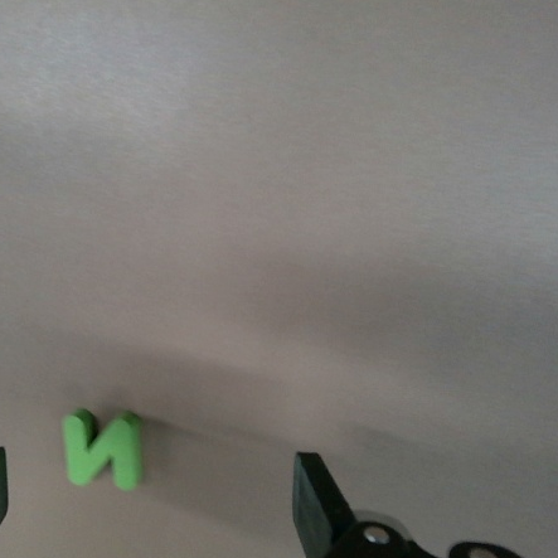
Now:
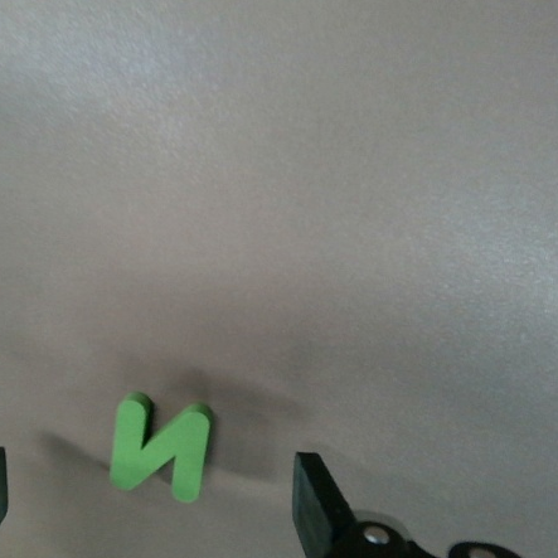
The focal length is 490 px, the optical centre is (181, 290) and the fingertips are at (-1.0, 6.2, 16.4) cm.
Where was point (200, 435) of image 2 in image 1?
[127, 438]
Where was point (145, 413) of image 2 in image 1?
[86, 425]
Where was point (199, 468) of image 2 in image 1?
[133, 462]
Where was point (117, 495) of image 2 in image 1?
[76, 489]
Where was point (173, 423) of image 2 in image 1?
[107, 430]
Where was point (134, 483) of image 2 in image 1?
[84, 479]
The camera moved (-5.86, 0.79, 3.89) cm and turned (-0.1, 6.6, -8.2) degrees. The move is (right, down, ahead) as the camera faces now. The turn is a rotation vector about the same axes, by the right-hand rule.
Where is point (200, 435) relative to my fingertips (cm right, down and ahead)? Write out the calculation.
Match in image 1: (127, 438)
Lens distortion: small
Corrected for the turn = (127, 438) rotated by (0.1, -6.6, 8.2) degrees = (48, 427)
Shift in x = 48 - 200 = -152 px
Pixels from centre = 48 - 181 = -133 px
Depth = (focal length * move right - pixels from centre * move ahead) / shift = (490 * (-5.86) - (-133) * 3.89) / (-152) = (-2871.4 - (-517.37)) / (-152) = -2354.03 / (-152) = 15.5 cm
Right of the camera = (x - centre x) * depth / focal length = (200 - 181) * 15.5 / 490 = 0.6 cm
Down from the camera = (y - centre y) * depth / focal length = (435 - 290) * 15.5 / 490 = 4.6 cm
Offset = (right, down, depth) - fingertips = (0.6, 4.6, 15.5) - (-1.0, 6.2, 16.4) = (1.6, -1.6, -0.9) cm
Would the fingertips close on that exact spot? maybe
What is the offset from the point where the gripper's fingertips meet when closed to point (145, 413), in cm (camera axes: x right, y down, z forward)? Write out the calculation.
Match in image 1: (86, 425)
Lens distortion: small
Corrected for the turn = (86, 425) rotated by (0.1, -6.6, 8.2) degrees = (7, 409)
Shift in x = 7 - 145 = -138 px
Pixels from centre = 7 - 181 = -174 px
Depth = (focal length * move right - pixels from centre * move ahead) / shift = (490 * (-5.86) - (-174) * 3.89) / (-138) = (-2871.4 - (-676.86)) / (-138) = -2194.54 / (-138) = 15.9 cm
Right of the camera = (x - centre x) * depth / focal length = (145 - 181) * 15.9 / 490 = -1.2 cm
Down from the camera = (y - centre y) * depth / focal length = (413 - 290) * 15.9 / 490 = 4.0 cm
Offset = (right, down, depth) - fingertips = (-1.2, 4.0, 15.9) - (-1.0, 6.2, 16.4) = (-0.2, -2.2, -0.5) cm
Would the fingertips close on that exact spot? no
